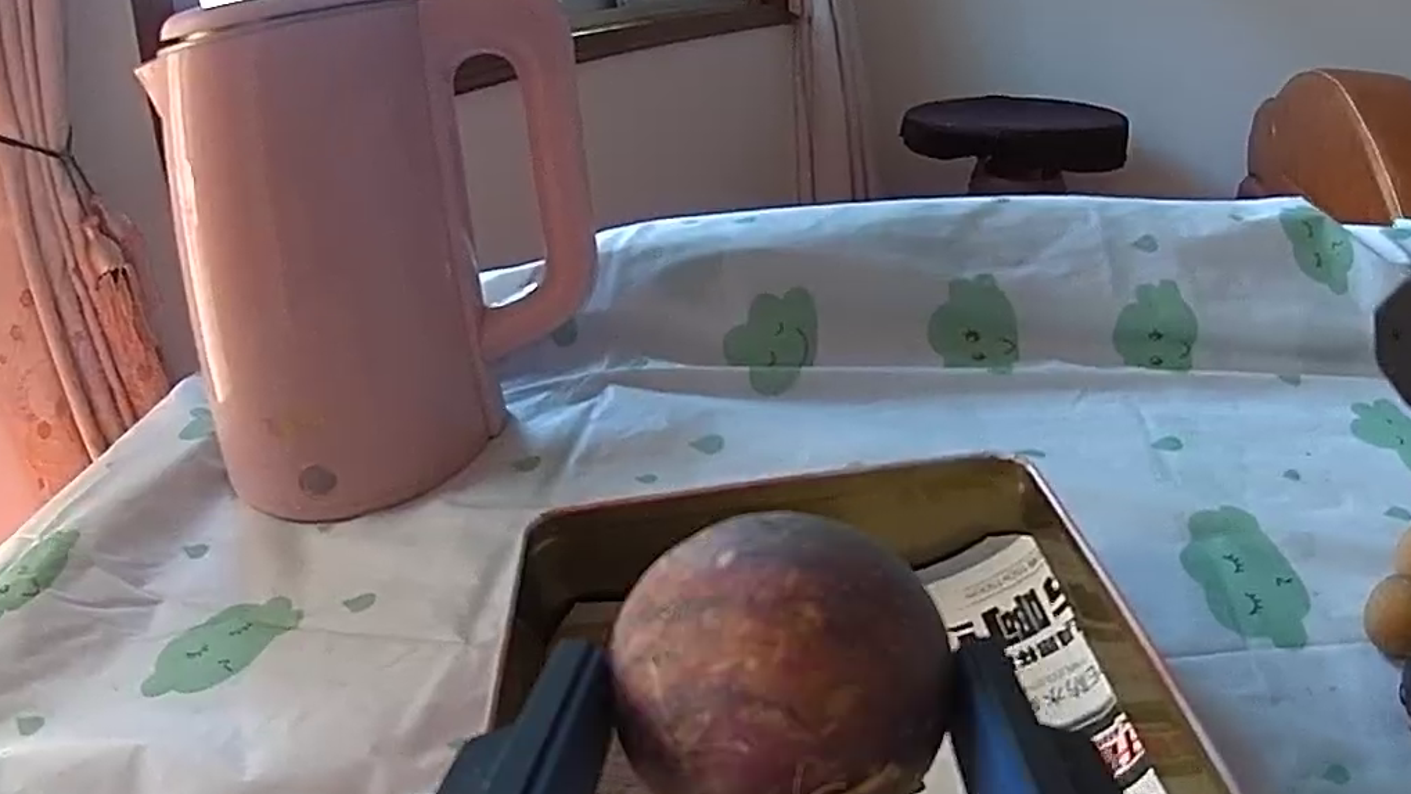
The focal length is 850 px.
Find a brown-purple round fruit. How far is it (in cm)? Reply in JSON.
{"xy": [783, 674], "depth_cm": 9.7}
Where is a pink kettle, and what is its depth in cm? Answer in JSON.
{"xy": [313, 155], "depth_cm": 26.9}
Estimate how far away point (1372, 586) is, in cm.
23.6
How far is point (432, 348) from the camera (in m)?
0.330
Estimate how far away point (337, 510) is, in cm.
31.8
